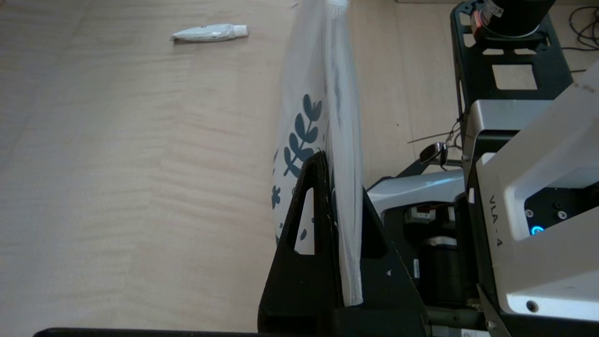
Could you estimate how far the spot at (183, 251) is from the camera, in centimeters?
21 cm
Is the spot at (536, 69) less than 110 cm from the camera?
yes
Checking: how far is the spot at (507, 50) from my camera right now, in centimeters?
48 cm
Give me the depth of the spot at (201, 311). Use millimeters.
191 mm
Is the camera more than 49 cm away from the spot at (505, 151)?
no
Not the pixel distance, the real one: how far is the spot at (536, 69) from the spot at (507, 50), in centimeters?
5 cm
